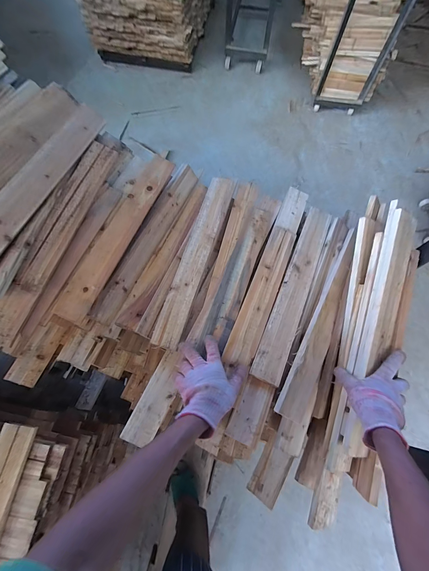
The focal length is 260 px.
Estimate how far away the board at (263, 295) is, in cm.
60.7
